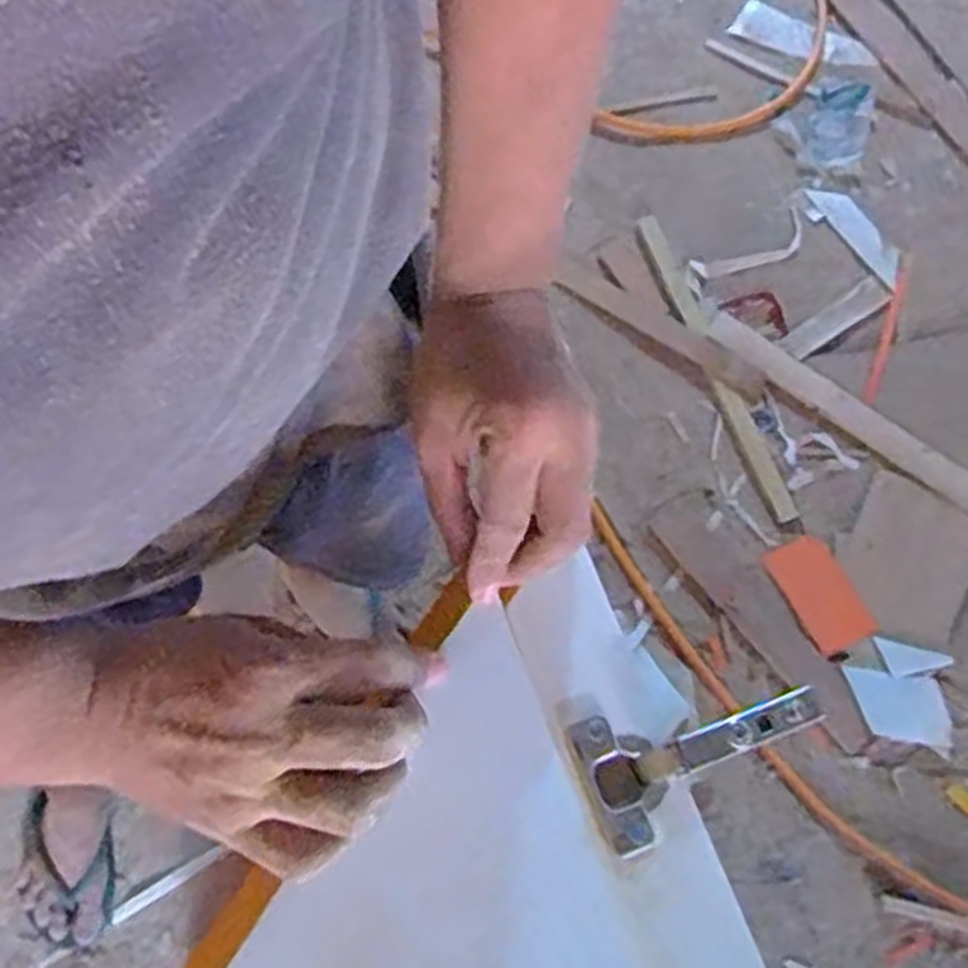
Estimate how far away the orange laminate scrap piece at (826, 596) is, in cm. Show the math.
Opposite edges: (787, 541), (854, 647)
Physical size ≈ 17.5 cm
Size in pixels = sqrt((854 - 787)^2 + (647 - 541)^2) = 125 px
Focal length ≈ 950 px
Depth = focal length * physical size / size in pixels = 950 * 17.5 / 125 = 133.0 cm
